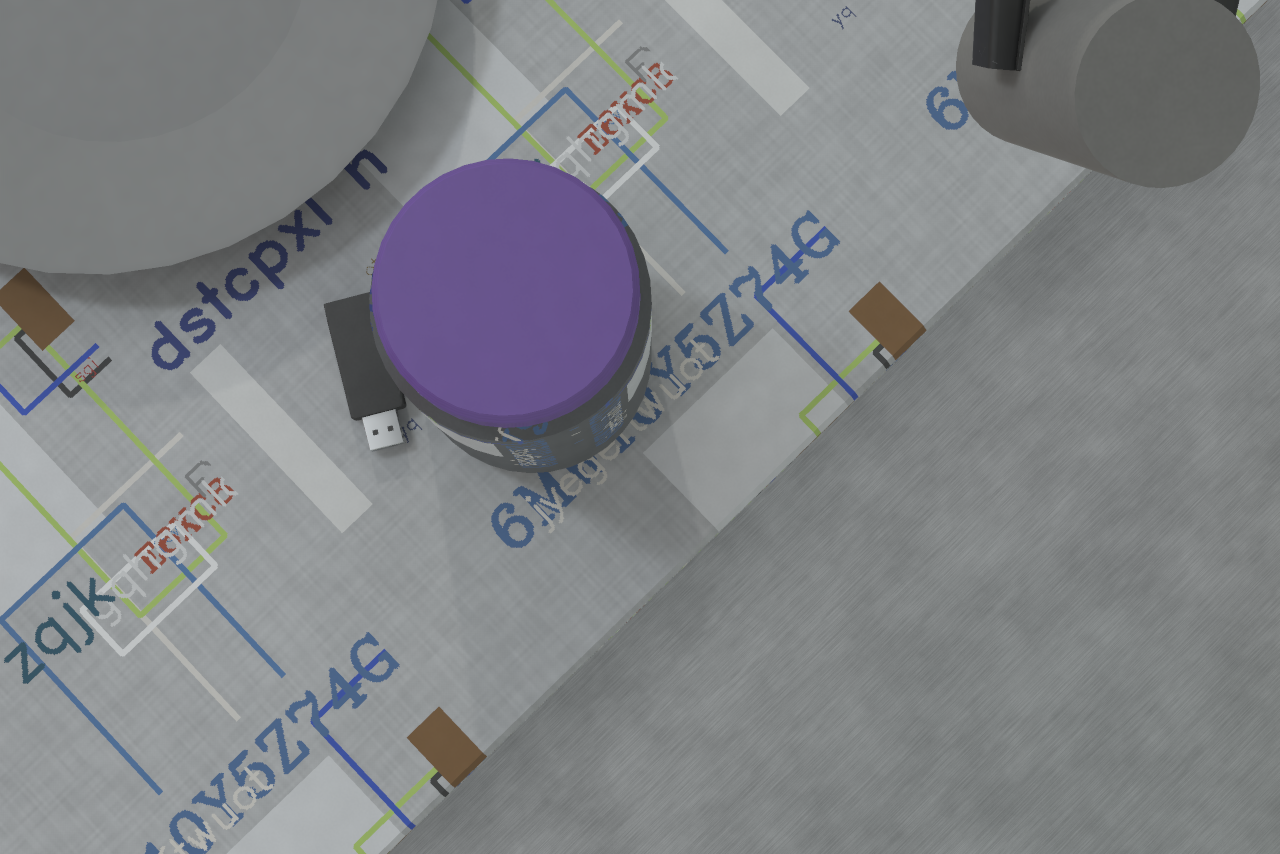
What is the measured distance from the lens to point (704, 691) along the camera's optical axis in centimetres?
159.2

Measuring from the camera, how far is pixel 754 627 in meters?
1.597

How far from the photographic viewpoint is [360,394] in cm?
66.1

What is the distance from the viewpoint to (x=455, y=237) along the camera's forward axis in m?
0.537

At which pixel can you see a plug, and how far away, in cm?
(365, 372), 66.1 cm

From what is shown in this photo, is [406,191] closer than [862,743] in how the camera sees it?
Yes

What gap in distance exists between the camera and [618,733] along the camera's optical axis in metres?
1.589

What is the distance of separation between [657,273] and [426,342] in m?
0.156

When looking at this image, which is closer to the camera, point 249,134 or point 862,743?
point 249,134

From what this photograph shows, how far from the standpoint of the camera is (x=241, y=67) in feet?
2.220

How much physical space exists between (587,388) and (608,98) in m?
0.180

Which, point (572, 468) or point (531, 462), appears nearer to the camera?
point (531, 462)

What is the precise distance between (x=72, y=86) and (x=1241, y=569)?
118.1 cm

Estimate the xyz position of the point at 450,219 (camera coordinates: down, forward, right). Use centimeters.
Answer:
(-5.8, 53.7, -5.3)

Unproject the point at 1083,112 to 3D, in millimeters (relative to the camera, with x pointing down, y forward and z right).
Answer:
(-50, 310, 71)

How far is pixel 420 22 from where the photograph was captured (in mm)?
658

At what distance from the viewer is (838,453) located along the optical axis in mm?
1612

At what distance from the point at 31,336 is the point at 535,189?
8.98 inches
